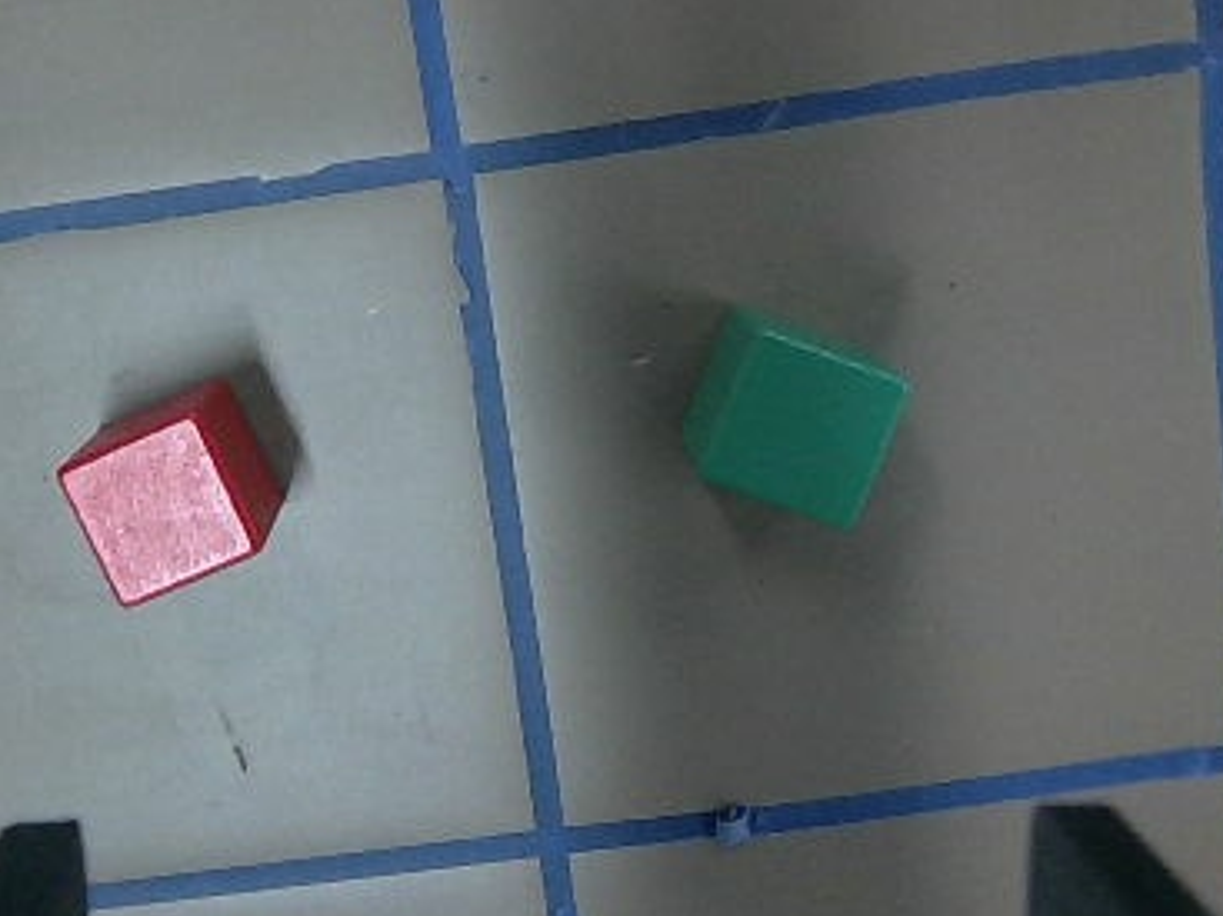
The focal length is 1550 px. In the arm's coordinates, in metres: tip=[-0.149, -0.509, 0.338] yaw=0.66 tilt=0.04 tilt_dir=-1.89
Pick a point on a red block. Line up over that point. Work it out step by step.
Red block: pixel (174, 494)
Where the gripper would land: (508, 322)
Gap right in the picture: about -0.102 m
Gap up in the picture: about -0.044 m
Picture right, in the arm's axes = (cos(yaw), sin(yaw)) = (cos(0.66), sin(0.66)) = (0.790, 0.613)
Picture up, in the arm's axes = (-sin(yaw), cos(yaw)) = (-0.613, 0.790)
Move = gap right * picture right + gap up * picture up = -0.102 * (0.790, 0.613) + (-0.044) * (-0.613, 0.790) = (-0.054, -0.097) m
New position = tip + move = (-0.149, -0.509) + (-0.054, -0.097) = (-0.203, -0.606) m
Length of the move = sqrt((-0.054)^2 + (-0.097)^2) = 0.111 m
Lined up before the move (within 0.02 m)? 0.111 >= 0.02, so no
